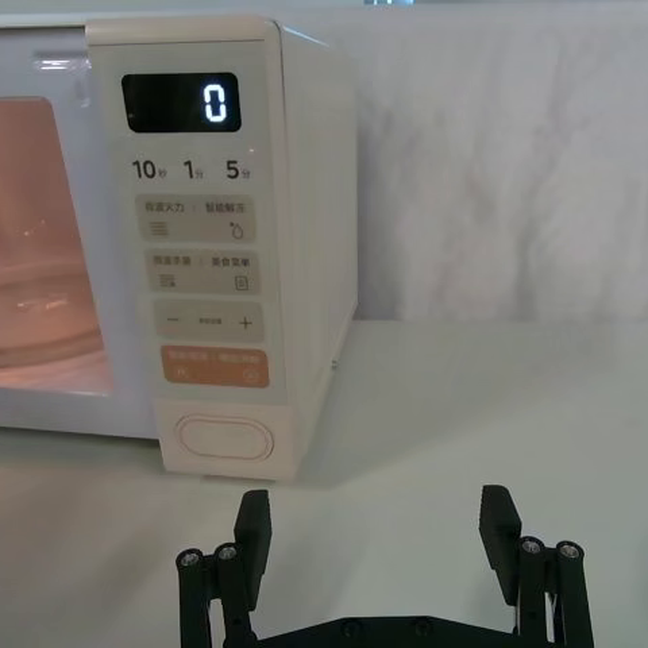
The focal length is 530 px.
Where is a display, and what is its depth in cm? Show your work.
Position in the image: (182, 103)
Edges: (125, 104), (238, 102)
Apparent size = sqrt((238 - 125)^2 + (104 - 102)^2) = 113 px
Physical size ≈ 5.1 cm
Distance from the camera = focal length * physical size / apparent size = 530 * 5.1 / 113 = 23.9 cm
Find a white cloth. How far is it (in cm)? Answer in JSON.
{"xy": [552, 177], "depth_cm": 56.3}
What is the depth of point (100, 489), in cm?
32.0
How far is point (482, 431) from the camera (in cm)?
37.8
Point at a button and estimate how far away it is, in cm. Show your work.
Position in the image: (226, 438)
Edges: (179, 434), (273, 442)
Apparent size = sqrt((273 - 179)^2 + (442 - 434)^2) = 94 px
Physical size ≈ 5.5 cm
Distance from the camera = focal length * physical size / apparent size = 530 * 5.5 / 94 = 31.0 cm
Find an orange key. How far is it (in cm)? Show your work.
Position in the image: (215, 366)
Edges: (163, 363), (268, 368)
Apparent size = sqrt((268 - 163)^2 + (368 - 363)^2) = 105 px
Physical size ≈ 5.8 cm
Distance from the camera = focal length * physical size / apparent size = 530 * 5.8 / 105 = 29.3 cm
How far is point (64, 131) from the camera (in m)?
0.241
